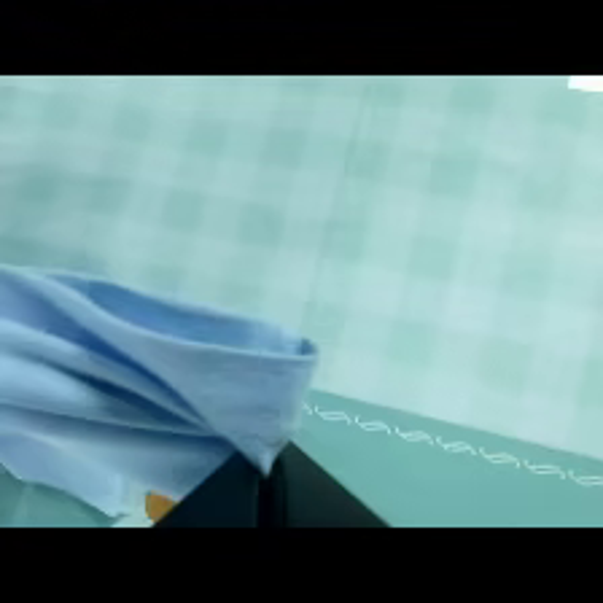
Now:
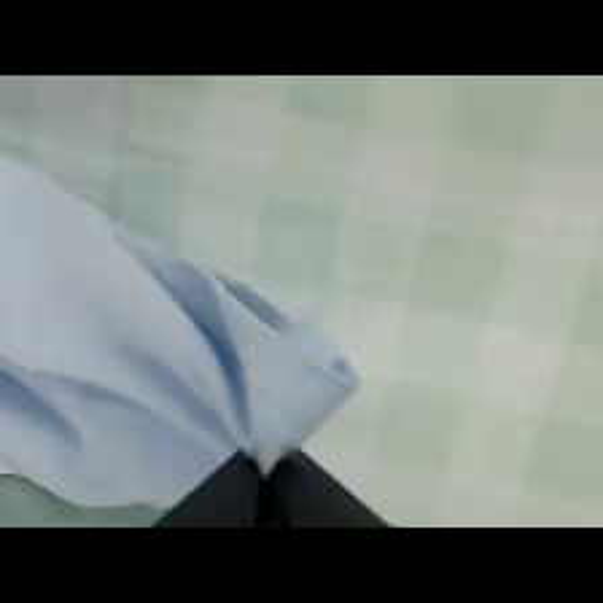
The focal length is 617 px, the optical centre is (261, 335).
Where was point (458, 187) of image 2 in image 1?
[514, 203]
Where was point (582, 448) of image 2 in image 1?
out of view
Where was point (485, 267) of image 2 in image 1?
[534, 248]
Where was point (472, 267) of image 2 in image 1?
[526, 248]
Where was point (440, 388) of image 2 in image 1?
[511, 323]
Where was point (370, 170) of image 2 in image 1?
[462, 195]
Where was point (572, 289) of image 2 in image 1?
[589, 261]
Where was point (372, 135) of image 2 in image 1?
[463, 177]
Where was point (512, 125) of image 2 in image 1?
[543, 171]
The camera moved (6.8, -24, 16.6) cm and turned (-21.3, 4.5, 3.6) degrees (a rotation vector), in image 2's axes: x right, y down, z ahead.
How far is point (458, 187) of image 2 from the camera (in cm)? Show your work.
In image 1: (514, 203)
Lens distortion: small
With the camera's turn undone = (514, 203) rotated by (21.3, -4.5, -3.6) degrees = (479, -80)
Shift in y = -80 - 187 = -267 px
Pixels from centre = -80 - 335 = -415 px
Depth = (focal length * move down - pixels from centre * move ahead) / shift = (617 * (-24) - (-415) * 16.6) / (-267) = (-14808 - (-6889)) / (-267) = -7919 / (-267) = 29.7 cm
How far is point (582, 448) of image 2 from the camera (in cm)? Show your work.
In image 1: out of view, so can't triangulate
Depth ~ 32.8 cm
